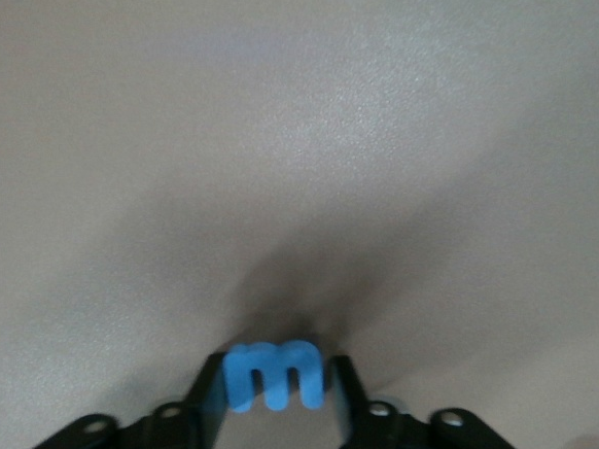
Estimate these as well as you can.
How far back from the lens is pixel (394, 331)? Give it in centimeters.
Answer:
14.8 centimeters
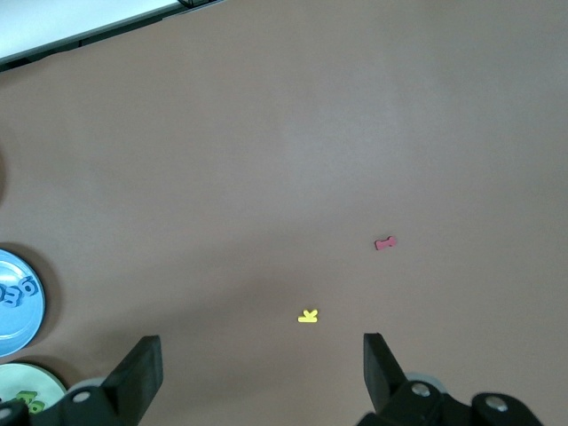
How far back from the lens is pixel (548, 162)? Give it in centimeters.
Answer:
57.6 centimeters
